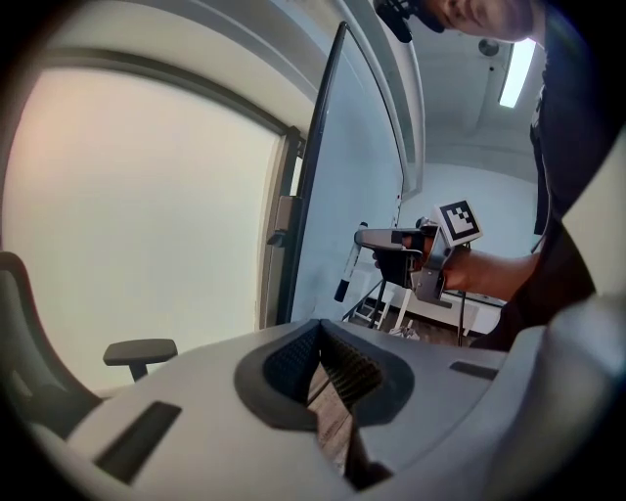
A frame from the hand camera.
Operator: How much distance separates the camera from the surface at <242, 270>? A rough figure will do. Answer in a sentence.
Robot: It's 918 millimetres away.
Operator: Report the depth value at the surface at <443, 322>. A rough figure will do. Tell me briefly.
Robot: About 1851 millimetres.
Operator: Along the viewing direction, how far away is the surface at <390, 296>? A rough figure will do. Answer in a sentence.
Robot: The depth is 1851 millimetres.
Operator: does the surface at <347, 303> exceed 1000 millimetres in distance from the camera
Write 1 for yes and 0 for no.
Robot: 0
Operator: What's the z-distance of the surface at <392, 128> from the camera? A rough figure will do. Tell me briefly.
Robot: 587 millimetres.
Operator: Which one is farther, camera-wise: the surface at <363, 142> or the surface at <238, 250>? Tell me briefly.
Robot: the surface at <238, 250>
